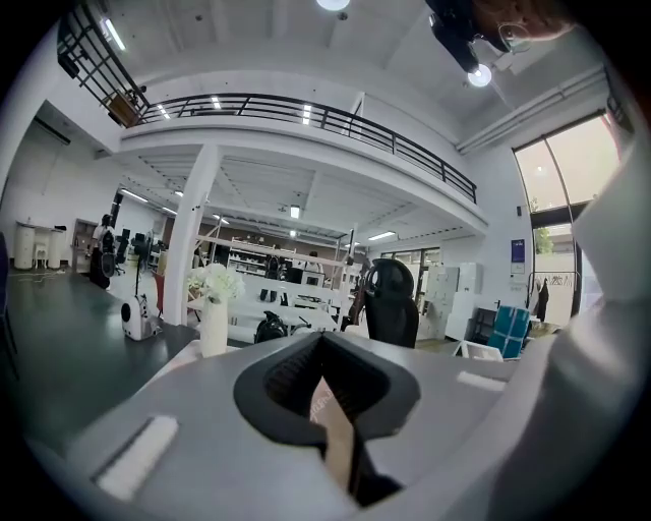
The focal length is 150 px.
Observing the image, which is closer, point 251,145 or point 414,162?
point 251,145

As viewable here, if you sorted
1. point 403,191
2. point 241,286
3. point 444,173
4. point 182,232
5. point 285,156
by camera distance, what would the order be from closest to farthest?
point 241,286 → point 182,232 → point 285,156 → point 403,191 → point 444,173

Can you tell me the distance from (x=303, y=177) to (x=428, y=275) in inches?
156.30

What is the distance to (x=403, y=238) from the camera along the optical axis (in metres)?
5.050

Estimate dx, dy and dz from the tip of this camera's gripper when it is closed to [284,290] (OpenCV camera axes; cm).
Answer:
(-47.6, 34.2, 173.6)

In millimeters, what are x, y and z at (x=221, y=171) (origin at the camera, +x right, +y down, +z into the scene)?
(-2002, -1735, 2485)

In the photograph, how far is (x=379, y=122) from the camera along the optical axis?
7.802 feet

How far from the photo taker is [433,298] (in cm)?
343.9

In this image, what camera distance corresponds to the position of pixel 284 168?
7.857 feet

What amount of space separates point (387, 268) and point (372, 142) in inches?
104.12

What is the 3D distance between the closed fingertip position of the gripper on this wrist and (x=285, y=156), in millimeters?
2175

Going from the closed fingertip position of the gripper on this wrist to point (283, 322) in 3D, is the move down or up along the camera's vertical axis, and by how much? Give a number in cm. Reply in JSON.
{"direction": "down", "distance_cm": 71.3}

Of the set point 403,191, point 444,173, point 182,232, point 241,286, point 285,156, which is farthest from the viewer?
point 444,173

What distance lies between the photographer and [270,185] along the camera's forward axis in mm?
3018

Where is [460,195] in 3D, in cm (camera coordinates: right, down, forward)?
(262.2, -119.4, 221.1)

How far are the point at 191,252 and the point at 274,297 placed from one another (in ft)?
10.581

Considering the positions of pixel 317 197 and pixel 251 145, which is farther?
pixel 317 197

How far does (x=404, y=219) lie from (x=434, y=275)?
170.1 centimetres

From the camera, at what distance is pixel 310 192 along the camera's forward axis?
2.805 metres

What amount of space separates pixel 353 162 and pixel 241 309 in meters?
2.486

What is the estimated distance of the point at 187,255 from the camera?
4.977 feet

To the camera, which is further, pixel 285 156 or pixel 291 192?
pixel 291 192

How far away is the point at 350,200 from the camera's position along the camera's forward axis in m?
3.219

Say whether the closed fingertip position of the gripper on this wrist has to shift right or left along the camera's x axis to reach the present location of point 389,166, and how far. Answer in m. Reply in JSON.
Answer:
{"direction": "right", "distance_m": 0.972}

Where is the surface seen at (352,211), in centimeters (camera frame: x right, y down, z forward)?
(75.4, -118.5, 368.7)

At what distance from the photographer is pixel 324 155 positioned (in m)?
1.770

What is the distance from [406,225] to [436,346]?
3.161 meters
